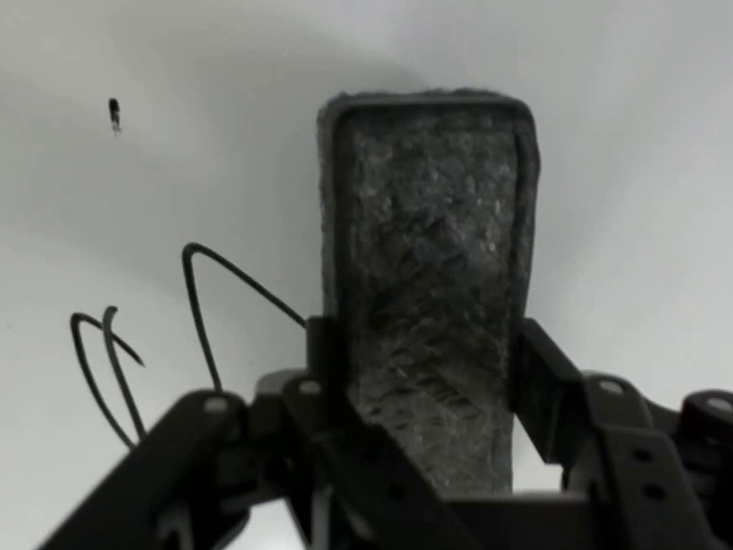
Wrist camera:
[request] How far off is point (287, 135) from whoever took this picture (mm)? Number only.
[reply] 194
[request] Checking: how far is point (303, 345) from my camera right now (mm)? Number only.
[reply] 210
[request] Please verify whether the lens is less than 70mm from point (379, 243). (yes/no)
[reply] No
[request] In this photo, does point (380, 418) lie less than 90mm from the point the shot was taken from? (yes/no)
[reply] No
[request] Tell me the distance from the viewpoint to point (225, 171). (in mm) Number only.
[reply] 197
